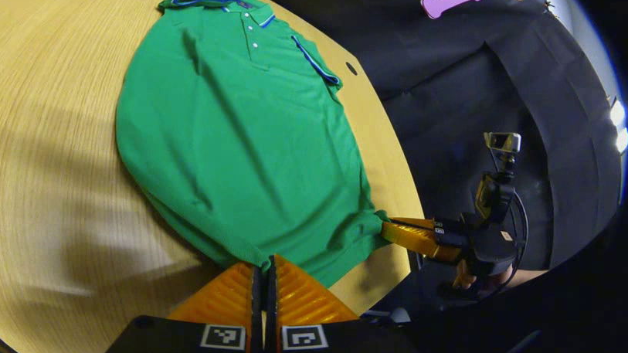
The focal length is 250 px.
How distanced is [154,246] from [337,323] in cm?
11.7

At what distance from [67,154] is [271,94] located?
0.225m

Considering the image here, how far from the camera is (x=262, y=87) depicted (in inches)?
10.24

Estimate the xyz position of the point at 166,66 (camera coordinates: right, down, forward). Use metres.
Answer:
(-0.128, -0.112, 0.171)

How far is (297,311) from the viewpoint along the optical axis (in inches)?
3.47

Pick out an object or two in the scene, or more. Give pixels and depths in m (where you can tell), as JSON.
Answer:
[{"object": "green polo shirt", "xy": [239, 133], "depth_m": 0.207}, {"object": "round wooden table", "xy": [8, 110]}]

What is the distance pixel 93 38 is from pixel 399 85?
44.10 inches

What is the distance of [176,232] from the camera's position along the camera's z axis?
0.454 ft

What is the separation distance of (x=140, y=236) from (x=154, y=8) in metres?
0.292

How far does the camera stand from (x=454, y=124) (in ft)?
3.214

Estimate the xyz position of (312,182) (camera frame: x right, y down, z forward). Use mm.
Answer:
(-1, 7, 261)

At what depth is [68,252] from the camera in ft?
0.252

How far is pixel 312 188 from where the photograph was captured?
257 millimetres

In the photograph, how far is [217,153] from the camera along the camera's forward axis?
0.185 m

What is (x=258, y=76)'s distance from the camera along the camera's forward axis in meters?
0.265

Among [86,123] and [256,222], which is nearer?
[86,123]

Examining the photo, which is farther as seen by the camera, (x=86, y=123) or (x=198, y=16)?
(x=198, y=16)

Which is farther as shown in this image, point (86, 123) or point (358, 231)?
point (358, 231)
